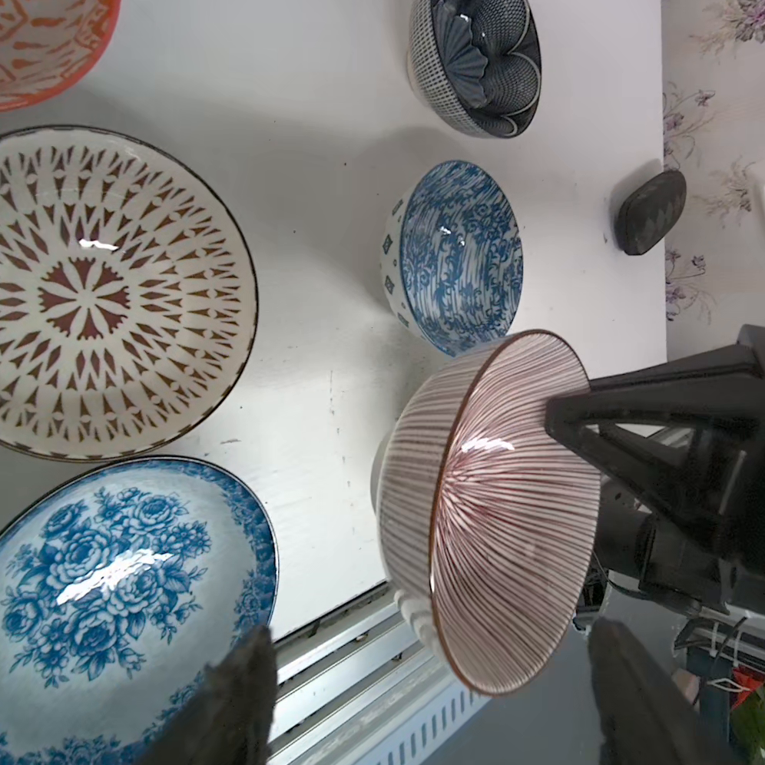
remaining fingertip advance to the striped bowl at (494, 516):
104 mm
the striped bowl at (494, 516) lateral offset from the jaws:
right by 23 mm
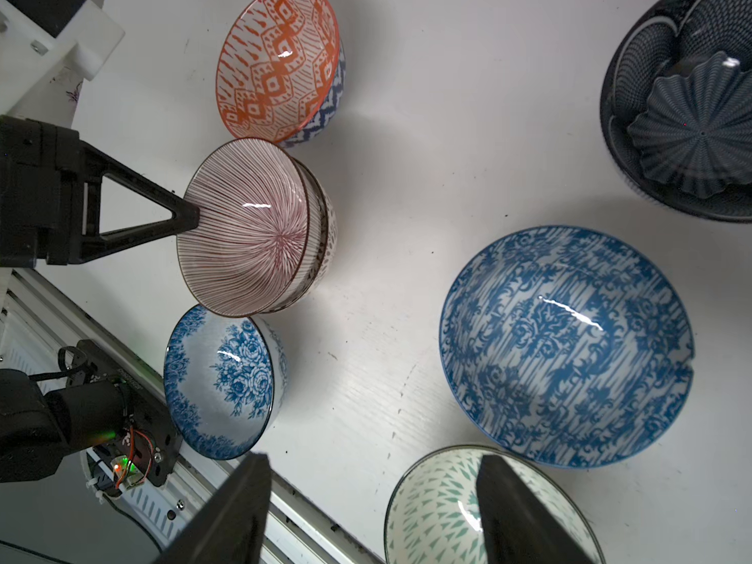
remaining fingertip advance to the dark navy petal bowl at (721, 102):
148 mm
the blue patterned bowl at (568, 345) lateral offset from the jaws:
right by 127 mm
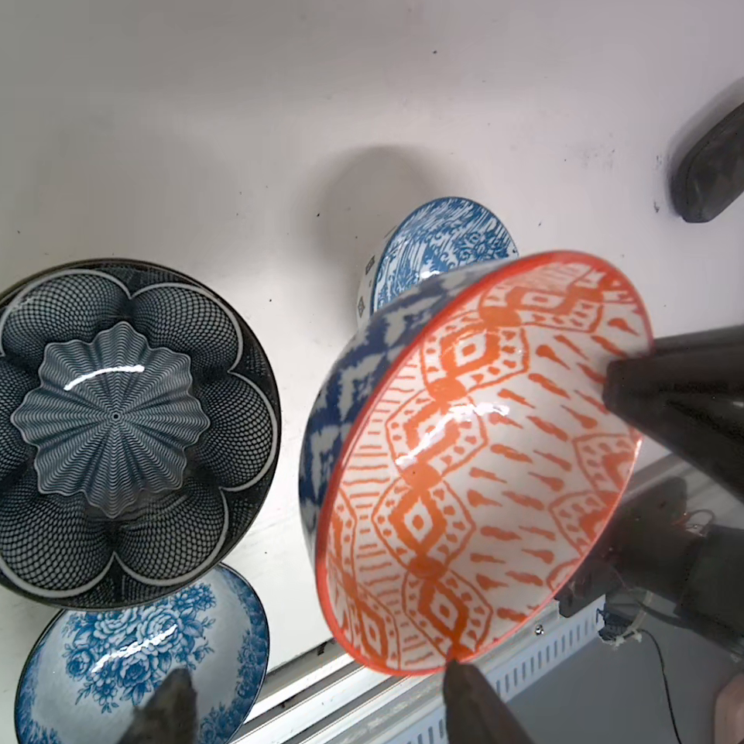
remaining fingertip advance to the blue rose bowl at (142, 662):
138 mm
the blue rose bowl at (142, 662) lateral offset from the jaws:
left by 105 mm
